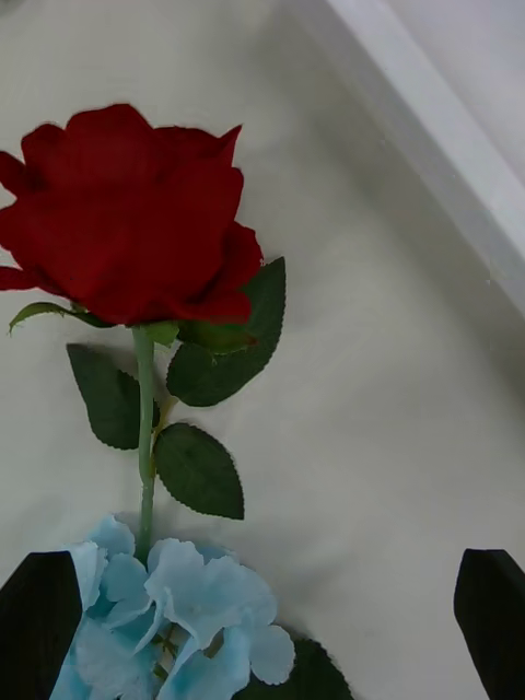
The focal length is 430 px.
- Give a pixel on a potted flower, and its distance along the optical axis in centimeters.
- No potted flower in this image.
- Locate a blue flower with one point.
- (x=176, y=613)
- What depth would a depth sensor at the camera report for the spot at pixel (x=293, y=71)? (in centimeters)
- 16.3 cm.
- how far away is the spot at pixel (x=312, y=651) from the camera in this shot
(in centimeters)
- 22.9 cm.
